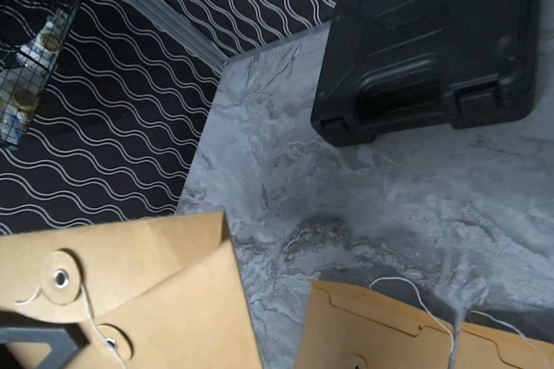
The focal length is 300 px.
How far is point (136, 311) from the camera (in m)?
0.155
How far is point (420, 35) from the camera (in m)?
0.315
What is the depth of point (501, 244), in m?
0.274
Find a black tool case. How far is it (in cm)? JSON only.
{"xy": [431, 58], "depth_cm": 29.8}
